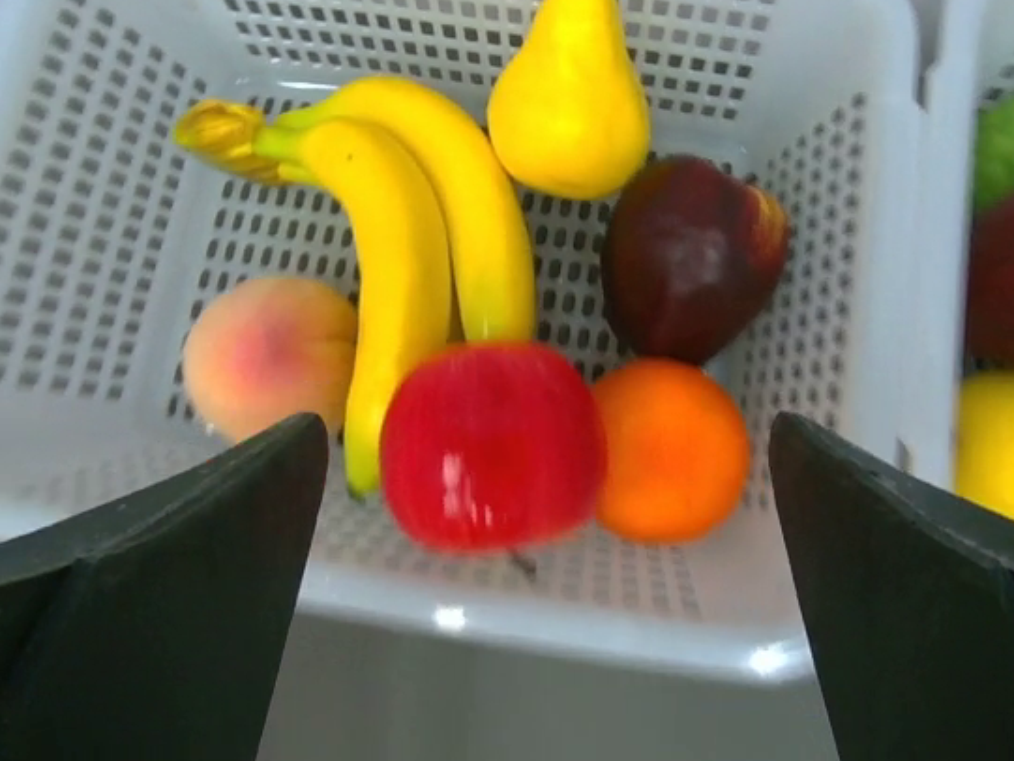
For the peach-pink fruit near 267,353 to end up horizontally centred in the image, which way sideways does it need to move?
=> right
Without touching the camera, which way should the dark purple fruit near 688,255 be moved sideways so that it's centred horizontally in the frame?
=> left
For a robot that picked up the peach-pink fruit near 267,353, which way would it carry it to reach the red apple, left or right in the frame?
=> right
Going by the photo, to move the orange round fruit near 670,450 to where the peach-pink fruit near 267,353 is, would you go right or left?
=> left
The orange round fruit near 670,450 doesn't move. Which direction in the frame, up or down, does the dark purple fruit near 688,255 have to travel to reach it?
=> down
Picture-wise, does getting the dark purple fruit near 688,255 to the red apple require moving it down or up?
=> down
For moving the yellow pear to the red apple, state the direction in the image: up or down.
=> down
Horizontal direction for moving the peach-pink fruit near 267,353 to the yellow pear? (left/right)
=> right
